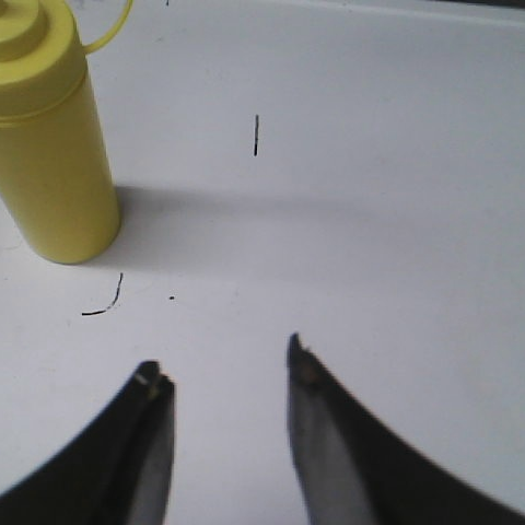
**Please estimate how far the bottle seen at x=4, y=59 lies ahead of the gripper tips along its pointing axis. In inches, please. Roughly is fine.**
5in

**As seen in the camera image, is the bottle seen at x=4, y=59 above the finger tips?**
Yes

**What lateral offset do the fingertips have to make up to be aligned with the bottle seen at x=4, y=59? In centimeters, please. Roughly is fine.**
Left: 9cm

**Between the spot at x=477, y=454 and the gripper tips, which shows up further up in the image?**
The gripper tips

